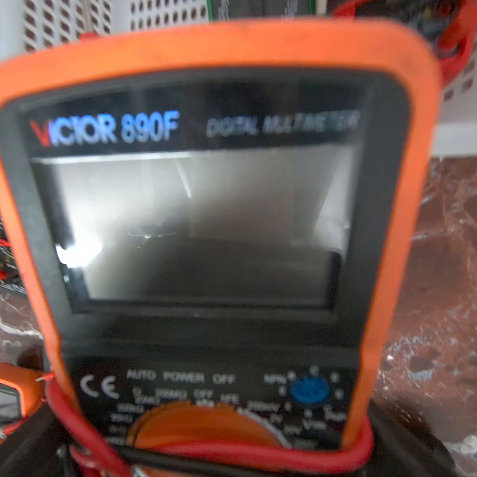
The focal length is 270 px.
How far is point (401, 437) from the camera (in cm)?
6.0
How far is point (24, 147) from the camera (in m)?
0.051
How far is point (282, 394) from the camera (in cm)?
5.9
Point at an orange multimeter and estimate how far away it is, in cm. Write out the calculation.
Position in the image: (206, 163)
Opposite edges: (6, 229), (411, 235)
Span in pixels = sqrt((411 - 6)^2 + (235 - 229)^2) = 405 px
True span: about 7.9 cm
Depth = focal length * true span / span in pixels = 270 * 7.9 / 405 = 5.3 cm
